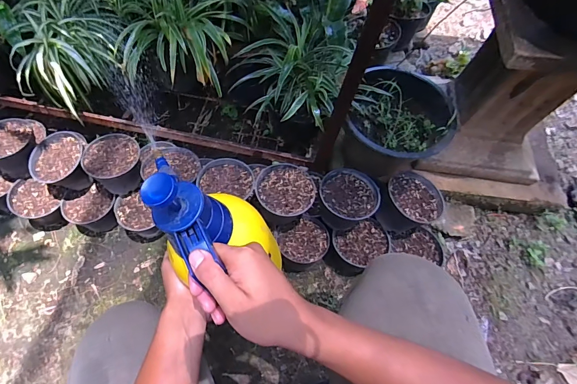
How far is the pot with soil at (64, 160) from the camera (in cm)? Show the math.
Edge pixels: (31, 175), (89, 176)
Actual size ≈ 13.7 cm
Size in the image = √((89 - 31)² + (176 - 175)²) = 58 px
Focal length ≈ 340 px
Distance from the camera = focal length · actual size / size in the image = 340 · 13.7 / 58 = 80.3 cm
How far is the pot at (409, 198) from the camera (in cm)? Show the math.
Edge pixels: (377, 209), (443, 209)
Actual size ≈ 14.9 cm
Size in the image = 443 - 377 = 66 px
Distance from the camera = focal length · actual size / size in the image = 340 · 14.9 / 66 = 76.8 cm
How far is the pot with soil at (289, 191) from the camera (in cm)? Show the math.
Edge pixels: (284, 163), (284, 225)
Actual size ≈ 14.0 cm
Size in the image = 225 - 163 = 62 px
Distance from the camera = focal length · actual size / size in the image = 340 · 14.0 / 62 = 76.8 cm
